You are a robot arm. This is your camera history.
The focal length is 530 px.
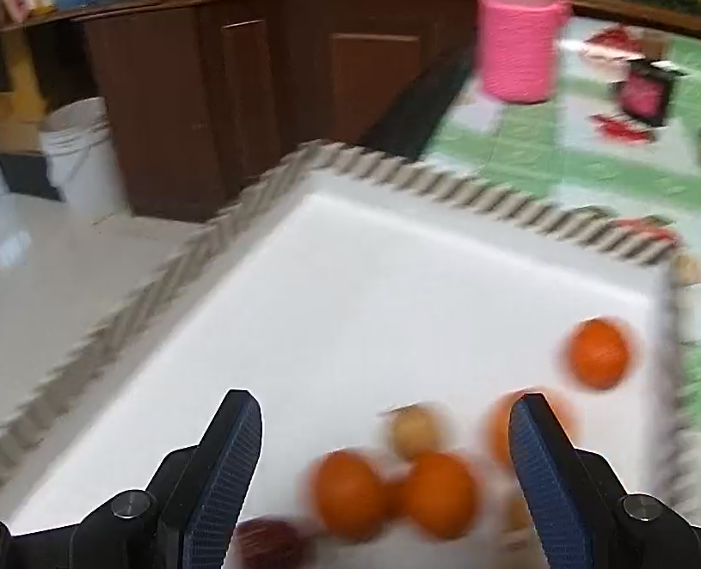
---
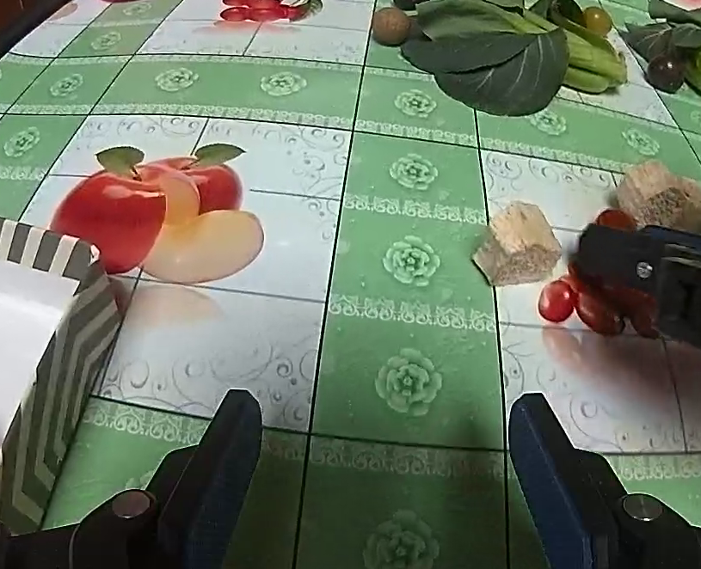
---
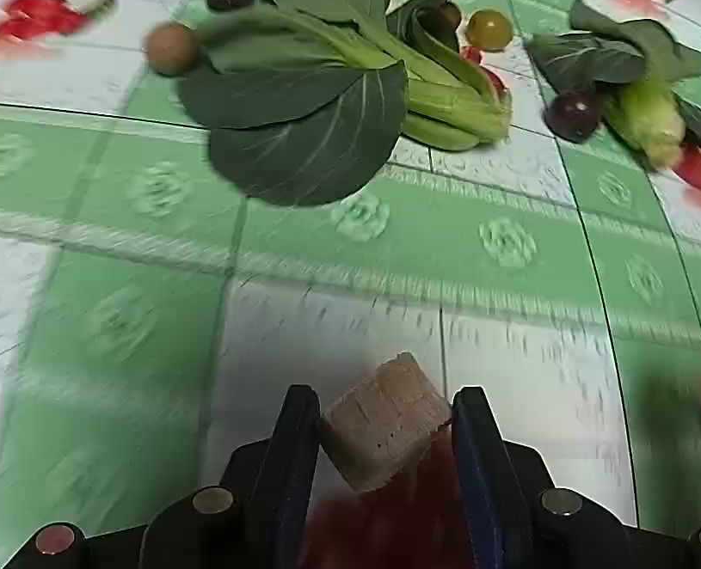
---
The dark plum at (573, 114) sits 23cm from the camera.
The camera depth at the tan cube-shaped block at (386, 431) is 10cm.
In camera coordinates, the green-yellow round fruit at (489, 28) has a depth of 26cm.
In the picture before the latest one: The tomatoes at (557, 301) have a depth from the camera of 18cm.
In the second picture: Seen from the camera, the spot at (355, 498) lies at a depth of 14cm.
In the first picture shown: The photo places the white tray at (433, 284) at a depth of 27cm.
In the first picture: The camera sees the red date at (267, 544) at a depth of 16cm.
